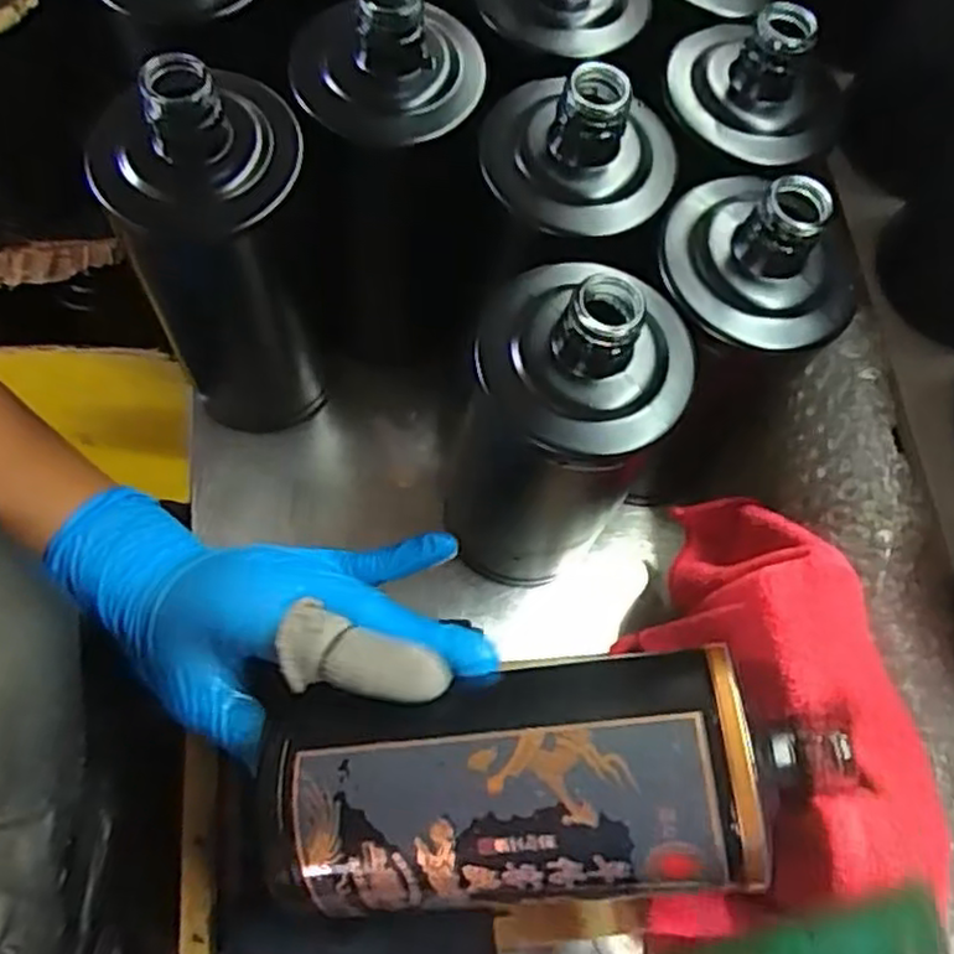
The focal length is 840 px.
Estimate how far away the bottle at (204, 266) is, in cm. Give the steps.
Endpoints: (145, 62), (323, 403)
Physical size ≈ 17.4 cm
Size in the image = √((323 − 145)² + (403 − 62)²) = 385 px
Depth = focal length × physical size ÷ size in the image = 840 × 17.4 ÷ 385 = 38.0 cm
